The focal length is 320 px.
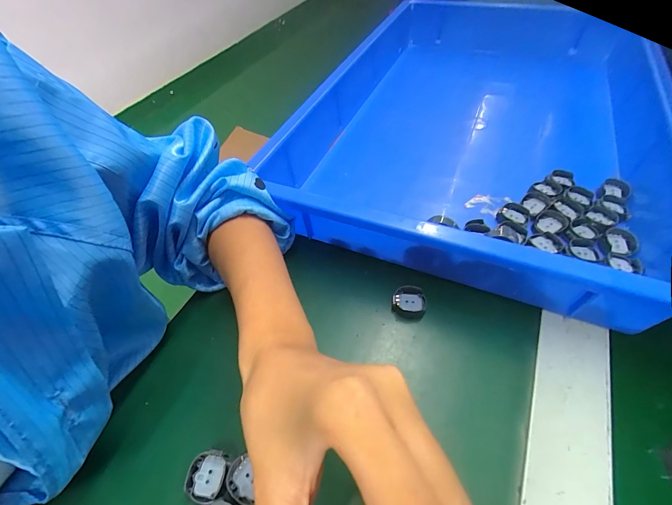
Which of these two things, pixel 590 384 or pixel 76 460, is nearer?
pixel 76 460

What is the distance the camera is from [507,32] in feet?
1.676

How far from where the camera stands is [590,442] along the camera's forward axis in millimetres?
211

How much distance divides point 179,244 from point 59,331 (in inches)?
4.10

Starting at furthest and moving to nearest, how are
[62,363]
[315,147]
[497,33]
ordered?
[497,33]
[315,147]
[62,363]

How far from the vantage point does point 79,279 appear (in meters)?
0.181

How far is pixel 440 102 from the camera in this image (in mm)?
538

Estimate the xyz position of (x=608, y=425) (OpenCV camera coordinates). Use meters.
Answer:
(0.185, 0.117, 0.217)

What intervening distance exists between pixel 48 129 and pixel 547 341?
0.356 metres

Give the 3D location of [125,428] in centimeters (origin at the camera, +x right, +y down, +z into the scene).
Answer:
(-15.7, 13.1, 23.8)

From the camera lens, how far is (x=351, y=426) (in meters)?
0.098

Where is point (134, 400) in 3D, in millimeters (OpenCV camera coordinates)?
(-157, 116, 248)

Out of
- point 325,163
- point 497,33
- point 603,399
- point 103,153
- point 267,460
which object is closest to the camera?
point 267,460

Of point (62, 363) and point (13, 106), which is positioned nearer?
point (13, 106)

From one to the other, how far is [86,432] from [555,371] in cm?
32.1

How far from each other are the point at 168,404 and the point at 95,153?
18.7 cm

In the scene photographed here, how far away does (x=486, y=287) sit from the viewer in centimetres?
27.8

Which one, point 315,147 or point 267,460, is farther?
point 315,147

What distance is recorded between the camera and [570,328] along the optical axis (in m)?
0.260

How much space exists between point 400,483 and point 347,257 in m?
0.249

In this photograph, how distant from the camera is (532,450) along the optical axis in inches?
8.28

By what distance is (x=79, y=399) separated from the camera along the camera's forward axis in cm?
18.4

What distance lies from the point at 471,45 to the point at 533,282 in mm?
481
